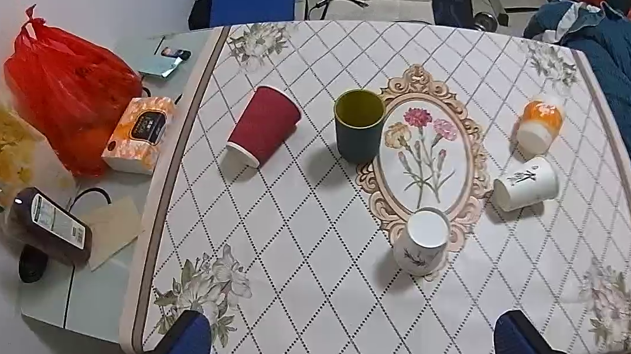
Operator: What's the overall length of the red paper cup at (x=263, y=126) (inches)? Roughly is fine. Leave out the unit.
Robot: 5
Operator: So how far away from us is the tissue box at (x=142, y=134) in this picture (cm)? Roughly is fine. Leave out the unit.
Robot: 53
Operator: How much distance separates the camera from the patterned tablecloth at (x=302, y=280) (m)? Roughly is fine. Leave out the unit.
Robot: 0.48
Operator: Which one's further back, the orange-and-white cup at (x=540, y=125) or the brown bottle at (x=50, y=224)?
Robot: orange-and-white cup
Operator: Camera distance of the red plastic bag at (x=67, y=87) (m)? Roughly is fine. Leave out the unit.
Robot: 0.46
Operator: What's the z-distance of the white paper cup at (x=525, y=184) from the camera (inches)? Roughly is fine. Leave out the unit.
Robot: 19
